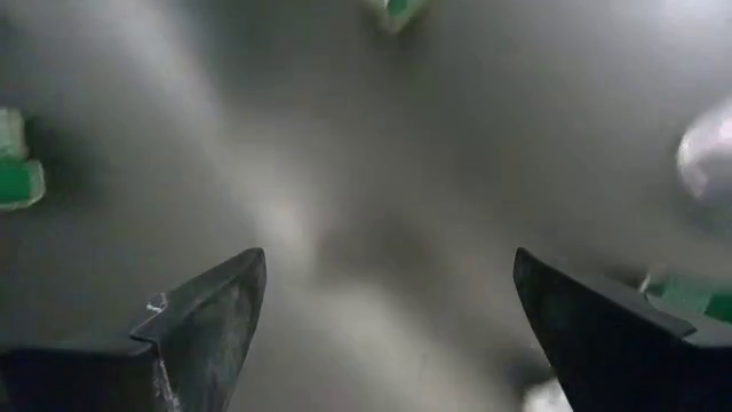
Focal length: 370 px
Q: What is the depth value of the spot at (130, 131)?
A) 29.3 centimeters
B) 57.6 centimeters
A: A)
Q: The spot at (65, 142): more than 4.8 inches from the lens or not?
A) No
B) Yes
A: B)
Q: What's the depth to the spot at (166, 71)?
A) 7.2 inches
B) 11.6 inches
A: B)
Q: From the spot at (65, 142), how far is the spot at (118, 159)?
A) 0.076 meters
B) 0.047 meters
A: B)
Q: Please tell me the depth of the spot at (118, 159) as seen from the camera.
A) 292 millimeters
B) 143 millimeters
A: A)
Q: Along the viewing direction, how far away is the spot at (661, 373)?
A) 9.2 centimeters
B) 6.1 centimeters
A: B)
